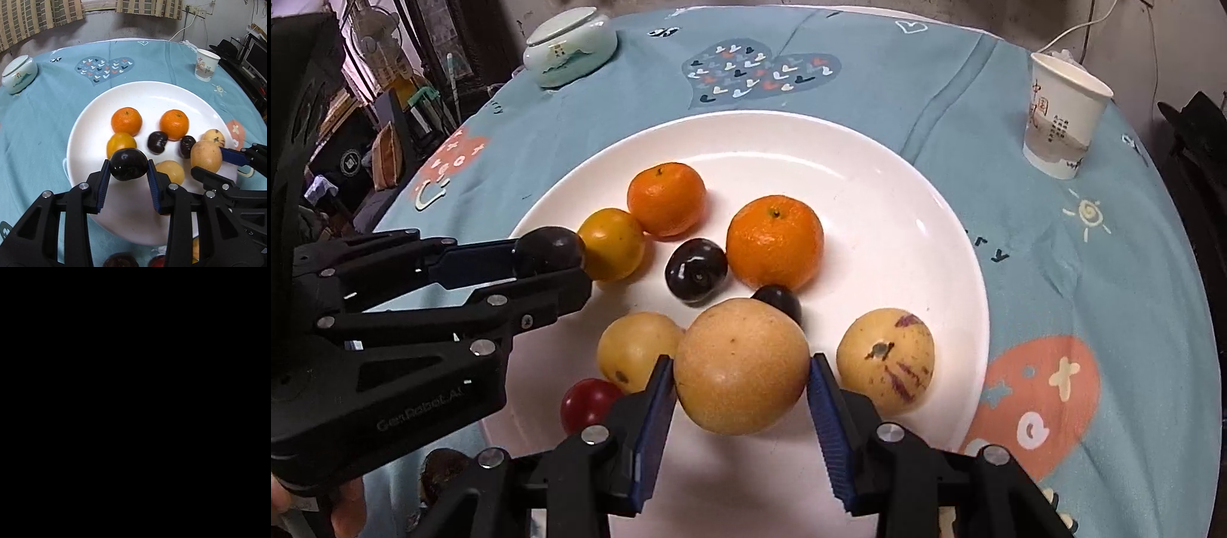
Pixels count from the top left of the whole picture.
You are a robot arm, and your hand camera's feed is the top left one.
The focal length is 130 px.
Distance, the paper cup located at (207, 65) to the white plate located at (169, 95) in cm? A rough figure will do.
17

Which is at a greater distance from the camera, pixel (204, 62) or the yellow fruit located at (121, 143)?
pixel (204, 62)

pixel (56, 191) vs the paper cup located at (207, 65), which is further away
paper cup located at (207, 65)

